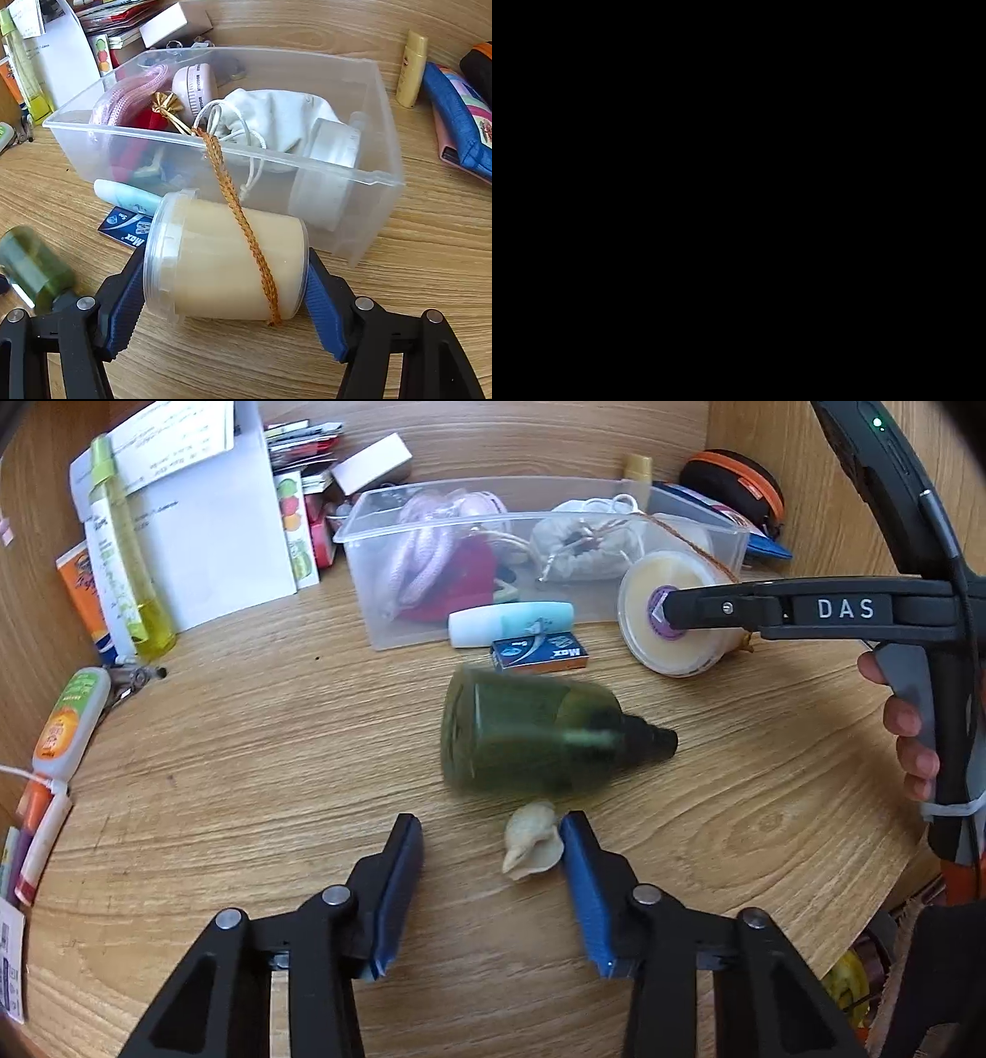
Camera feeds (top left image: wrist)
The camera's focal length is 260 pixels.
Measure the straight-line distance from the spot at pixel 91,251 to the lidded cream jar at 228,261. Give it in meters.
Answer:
That's roughly 0.130 meters.
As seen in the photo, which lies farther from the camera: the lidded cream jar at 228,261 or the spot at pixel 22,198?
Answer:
The spot at pixel 22,198 is the more distant one.
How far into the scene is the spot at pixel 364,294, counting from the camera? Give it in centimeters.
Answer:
Depth: 14.0 centimeters.
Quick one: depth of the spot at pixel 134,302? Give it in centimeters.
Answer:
8.6 centimeters or so.
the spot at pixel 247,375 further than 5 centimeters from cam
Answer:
yes
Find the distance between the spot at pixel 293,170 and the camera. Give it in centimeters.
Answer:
The spot at pixel 293,170 sits about 11.1 centimeters away.
